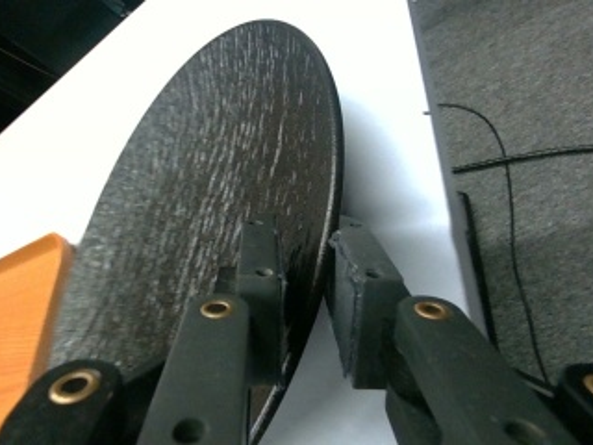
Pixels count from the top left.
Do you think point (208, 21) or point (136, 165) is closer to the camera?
point (136, 165)
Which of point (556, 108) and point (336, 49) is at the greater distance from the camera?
point (556, 108)
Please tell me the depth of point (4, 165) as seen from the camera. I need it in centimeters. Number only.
48
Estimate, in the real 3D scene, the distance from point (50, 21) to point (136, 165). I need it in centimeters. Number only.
159
